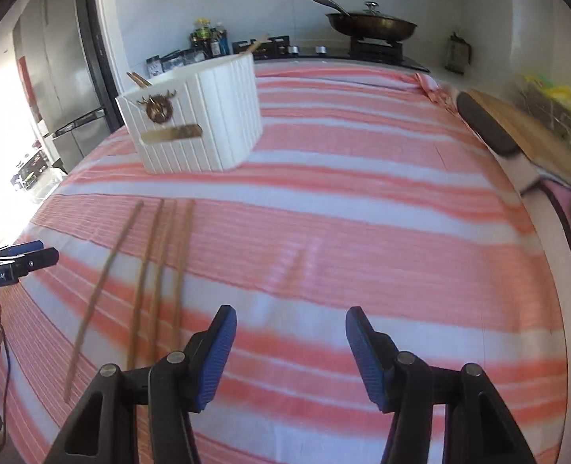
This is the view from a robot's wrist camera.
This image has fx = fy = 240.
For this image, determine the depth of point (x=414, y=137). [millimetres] Roughly 303 mm.
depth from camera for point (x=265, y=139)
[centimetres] It's about 32.0 cm away.
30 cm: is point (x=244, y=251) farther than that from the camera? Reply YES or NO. NO
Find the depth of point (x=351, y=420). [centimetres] The camera is 10.4 cm from point (x=351, y=420).
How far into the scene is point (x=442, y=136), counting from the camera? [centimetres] I'd say 30.3 cm.
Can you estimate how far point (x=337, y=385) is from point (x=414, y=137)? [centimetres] Around 33.3 cm, point to point.
